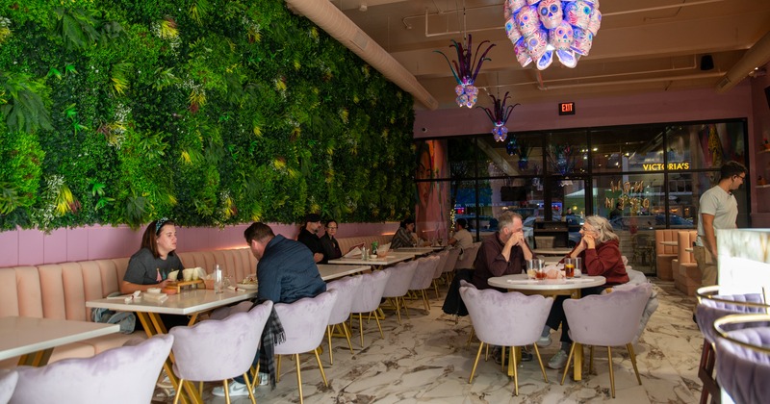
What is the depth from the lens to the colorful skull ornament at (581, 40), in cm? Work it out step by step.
Edge pixels: (582, 28), (582, 55)
Actual size across the line of sight ≈ 20.1 cm
Size in the image = 55 - 28 = 27 px
Focal length ≈ 540 px
Distance = focal length × actual size / size in the image = 540 × 20.1 / 27 = 402.0 cm
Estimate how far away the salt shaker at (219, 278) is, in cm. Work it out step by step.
Edge pixels: (218, 264), (218, 292)
Actual size across the line of sight ≈ 23.3 cm
Size in the image = 292 - 264 = 28 px
Distance = focal length × actual size / size in the image = 540 × 23.3 / 28 = 449.4 cm
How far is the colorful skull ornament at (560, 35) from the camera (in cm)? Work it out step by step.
Edge pixels: (562, 20), (562, 49)
Actual size across the line of sight ≈ 20.8 cm
Size in the image = 49 - 20 = 29 px
Distance = focal length × actual size / size in the image = 540 × 20.8 / 29 = 387.3 cm
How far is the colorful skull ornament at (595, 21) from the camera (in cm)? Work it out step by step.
Edge pixels: (599, 10), (592, 33)
Actual size across the line of sight ≈ 17.7 cm
Size in the image = √((599 - 592)² + (33 - 10)²) = 24 px
Distance = focal length × actual size / size in the image = 540 × 17.7 / 24 = 398.2 cm
